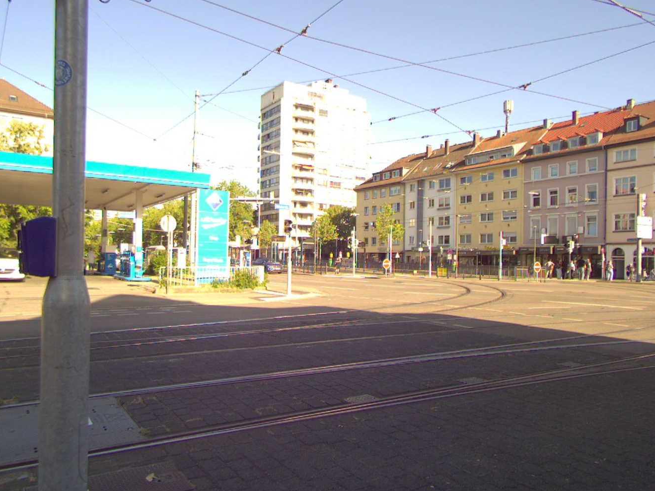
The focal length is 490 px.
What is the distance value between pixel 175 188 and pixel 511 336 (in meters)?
21.0

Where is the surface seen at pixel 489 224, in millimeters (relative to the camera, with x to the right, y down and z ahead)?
(22052, -2717, 70013)

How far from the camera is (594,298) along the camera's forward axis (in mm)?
17594

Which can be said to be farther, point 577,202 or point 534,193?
point 534,193

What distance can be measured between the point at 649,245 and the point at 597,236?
18.1ft

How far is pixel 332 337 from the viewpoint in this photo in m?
8.19

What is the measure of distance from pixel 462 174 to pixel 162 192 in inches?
2163

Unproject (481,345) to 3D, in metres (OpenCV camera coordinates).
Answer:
(2.41, 1.52, 7.97)

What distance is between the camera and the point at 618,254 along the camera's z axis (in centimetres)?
5733

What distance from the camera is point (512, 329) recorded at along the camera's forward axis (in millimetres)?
9618

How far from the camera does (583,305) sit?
15.2m

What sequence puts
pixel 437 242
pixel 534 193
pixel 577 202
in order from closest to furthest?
pixel 577 202
pixel 534 193
pixel 437 242

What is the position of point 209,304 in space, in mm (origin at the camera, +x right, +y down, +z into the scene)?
(-3480, 1655, 14046)

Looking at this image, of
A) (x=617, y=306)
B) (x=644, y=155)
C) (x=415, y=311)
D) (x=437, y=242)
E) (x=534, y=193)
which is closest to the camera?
(x=415, y=311)

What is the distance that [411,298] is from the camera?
1615cm

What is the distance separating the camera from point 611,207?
5770cm

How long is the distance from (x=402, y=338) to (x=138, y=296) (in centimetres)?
1025

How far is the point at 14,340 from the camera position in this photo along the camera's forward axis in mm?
6941

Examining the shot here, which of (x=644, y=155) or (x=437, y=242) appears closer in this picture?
(x=644, y=155)

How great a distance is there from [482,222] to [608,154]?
17.4m

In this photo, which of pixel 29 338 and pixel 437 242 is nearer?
pixel 29 338

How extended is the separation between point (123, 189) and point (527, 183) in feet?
177

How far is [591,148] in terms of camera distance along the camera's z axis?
2346 inches
